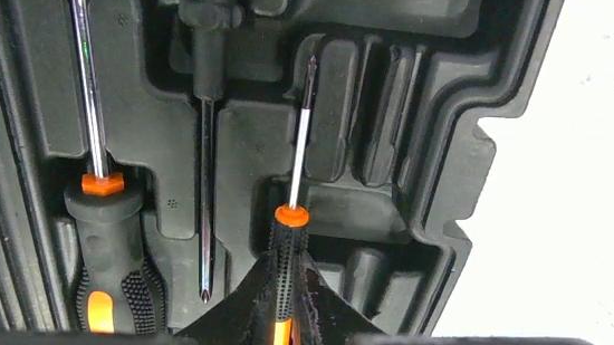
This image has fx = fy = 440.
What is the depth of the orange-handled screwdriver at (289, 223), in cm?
14.7
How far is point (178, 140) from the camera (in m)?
0.133
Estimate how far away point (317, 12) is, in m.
0.126
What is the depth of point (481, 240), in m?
0.176
